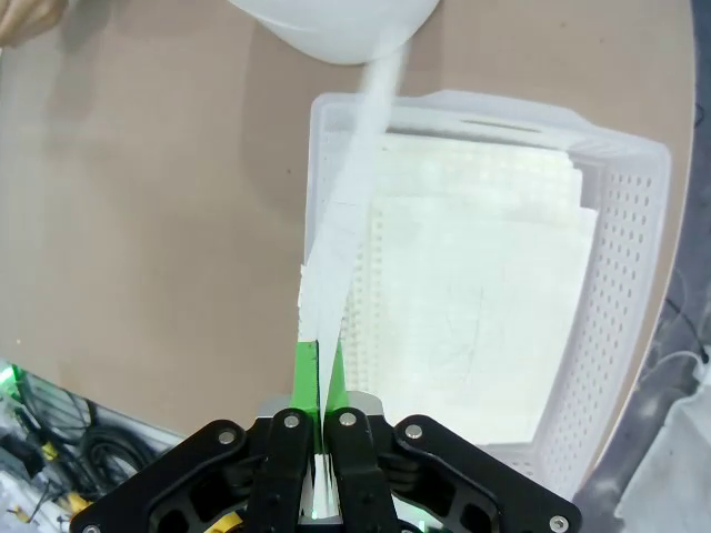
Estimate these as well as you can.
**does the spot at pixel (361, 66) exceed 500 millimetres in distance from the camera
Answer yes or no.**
no

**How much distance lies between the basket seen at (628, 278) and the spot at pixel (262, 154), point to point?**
approx. 272 millimetres

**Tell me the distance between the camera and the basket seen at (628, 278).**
approx. 218 millimetres

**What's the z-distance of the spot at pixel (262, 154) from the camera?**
approx. 291 millimetres

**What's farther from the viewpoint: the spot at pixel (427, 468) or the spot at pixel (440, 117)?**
the spot at pixel (440, 117)

